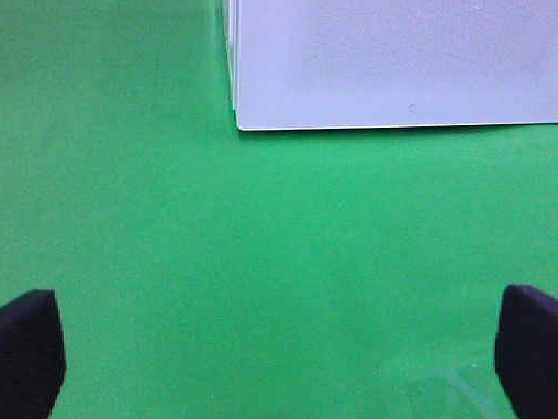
What forward distance along the approach axis separates the fingertips from the microwave @ (348,36)?
(A) 83 cm (B) 39 cm
(B) 39 cm
Where is the microwave @ (348,36) left-right relative to the gripper fingers, and how far?
(A) right 6 cm (B) left 6 cm
(A) right 6 cm
In the wrist-mounted camera's frame, is an up or a down shift needed to point at the microwave @ (348,36)?
(A) down (B) up
(B) up
